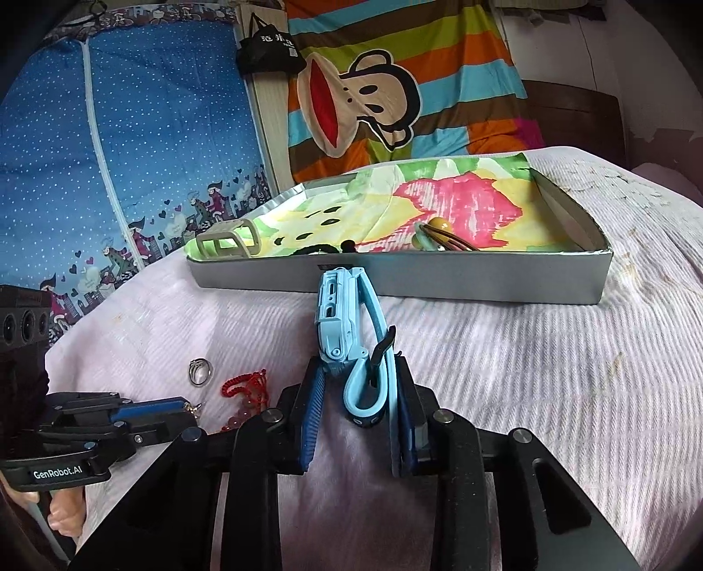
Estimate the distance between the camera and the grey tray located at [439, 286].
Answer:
Roughly 14.4 cm.
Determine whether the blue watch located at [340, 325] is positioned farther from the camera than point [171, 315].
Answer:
No.
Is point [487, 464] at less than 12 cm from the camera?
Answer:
Yes.
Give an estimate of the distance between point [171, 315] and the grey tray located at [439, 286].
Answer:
Roughly 22.6 cm.
